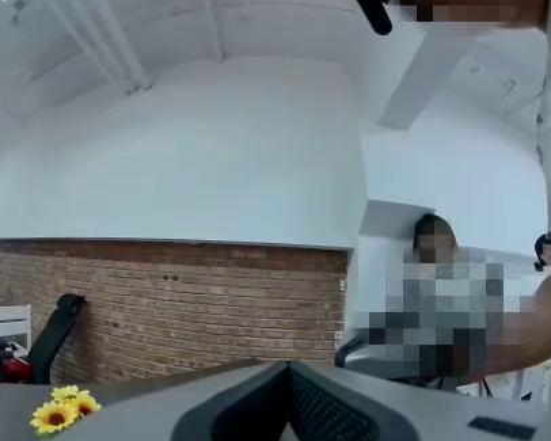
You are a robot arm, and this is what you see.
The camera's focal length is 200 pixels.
### What's the range from the camera to point <350, 181>? Give it in m. Roughly is fine.
1.2 metres

### what depth is point <246, 137> at
Give it in m. Roughly is fine.
1.3 metres

### Say which is nearer to the lens: point <179, 125> or point <135, 300>.
point <135, 300>

